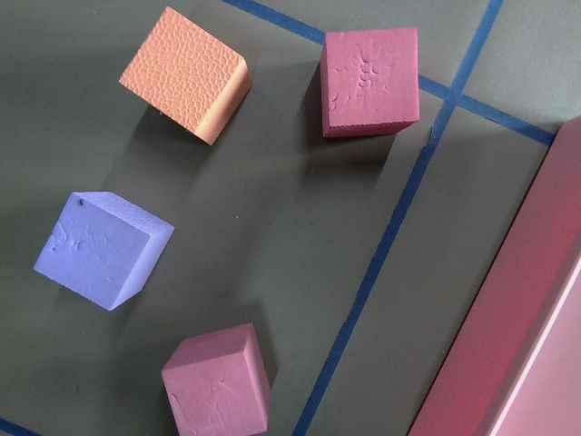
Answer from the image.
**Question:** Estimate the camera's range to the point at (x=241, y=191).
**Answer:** 338 mm

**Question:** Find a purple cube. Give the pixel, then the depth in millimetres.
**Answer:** (x=100, y=250), 283 mm

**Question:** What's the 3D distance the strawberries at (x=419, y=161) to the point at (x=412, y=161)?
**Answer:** The camera can't see the strawberries from here.

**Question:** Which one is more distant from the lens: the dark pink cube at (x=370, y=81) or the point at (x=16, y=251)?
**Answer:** the point at (x=16, y=251)

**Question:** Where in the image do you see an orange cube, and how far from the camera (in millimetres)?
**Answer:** (x=186, y=74), 275 mm

